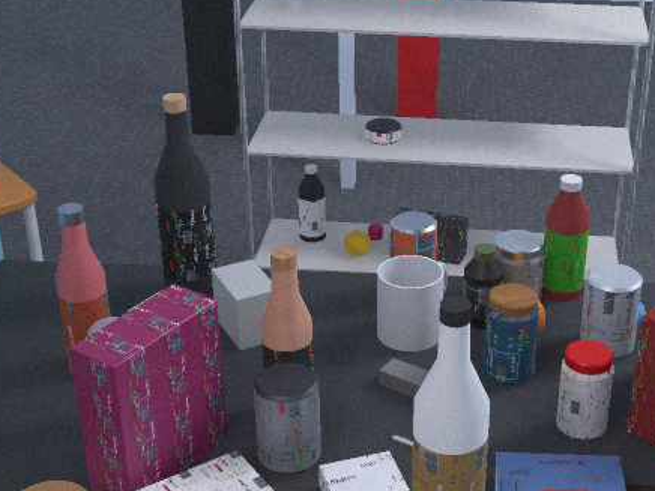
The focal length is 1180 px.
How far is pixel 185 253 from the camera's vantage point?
5.432ft

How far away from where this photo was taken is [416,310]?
1.550m

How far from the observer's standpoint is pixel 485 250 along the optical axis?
1.591 metres

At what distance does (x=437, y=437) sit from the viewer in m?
1.147

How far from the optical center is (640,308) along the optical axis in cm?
159.8

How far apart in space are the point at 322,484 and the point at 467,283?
1.323 ft

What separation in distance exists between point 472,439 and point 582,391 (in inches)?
10.51

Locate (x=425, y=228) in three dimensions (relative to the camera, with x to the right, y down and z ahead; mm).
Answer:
(136, -23, 1629)

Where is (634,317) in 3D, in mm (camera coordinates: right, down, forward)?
(404, 95, 1531)

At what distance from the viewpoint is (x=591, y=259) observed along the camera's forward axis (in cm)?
286.5

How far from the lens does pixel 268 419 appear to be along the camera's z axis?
1.331 m

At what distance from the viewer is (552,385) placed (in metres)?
1.505

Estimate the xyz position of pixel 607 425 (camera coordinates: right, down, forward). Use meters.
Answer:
(0.344, 0.222, 1.428)

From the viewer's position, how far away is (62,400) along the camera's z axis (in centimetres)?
150.5
